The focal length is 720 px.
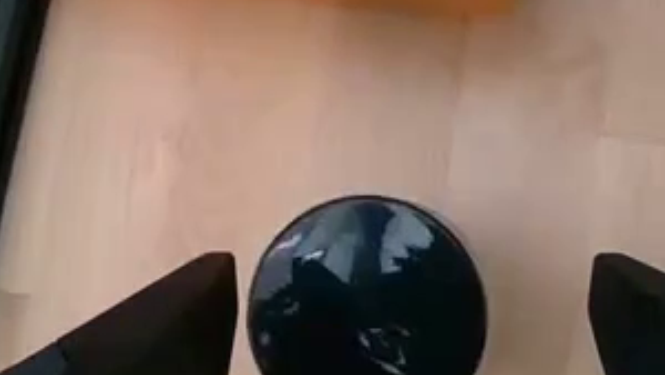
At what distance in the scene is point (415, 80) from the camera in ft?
0.797

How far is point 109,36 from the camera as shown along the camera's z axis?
10.50 inches

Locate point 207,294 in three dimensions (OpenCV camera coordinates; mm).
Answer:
(-16, 13, 91)

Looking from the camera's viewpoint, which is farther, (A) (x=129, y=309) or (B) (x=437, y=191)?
(B) (x=437, y=191)

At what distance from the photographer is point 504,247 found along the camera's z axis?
0.231m

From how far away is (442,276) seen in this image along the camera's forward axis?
0.421 ft

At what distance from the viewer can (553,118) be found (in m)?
0.232

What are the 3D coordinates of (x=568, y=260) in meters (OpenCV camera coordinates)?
(0.075, 0.023, 0.227)

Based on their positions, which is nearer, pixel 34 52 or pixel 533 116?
pixel 533 116

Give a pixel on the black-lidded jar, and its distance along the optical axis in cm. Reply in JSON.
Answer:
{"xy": [364, 313], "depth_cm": 12.7}

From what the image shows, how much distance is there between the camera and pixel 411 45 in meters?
0.244

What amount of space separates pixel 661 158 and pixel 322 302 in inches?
5.76

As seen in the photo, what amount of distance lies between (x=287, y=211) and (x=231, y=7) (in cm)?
7.7

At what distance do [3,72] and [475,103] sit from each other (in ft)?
0.549

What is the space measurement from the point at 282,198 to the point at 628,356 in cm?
16.2

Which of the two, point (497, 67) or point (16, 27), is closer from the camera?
point (497, 67)

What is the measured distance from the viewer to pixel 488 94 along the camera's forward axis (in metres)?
0.237

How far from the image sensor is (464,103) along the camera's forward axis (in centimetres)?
23.9
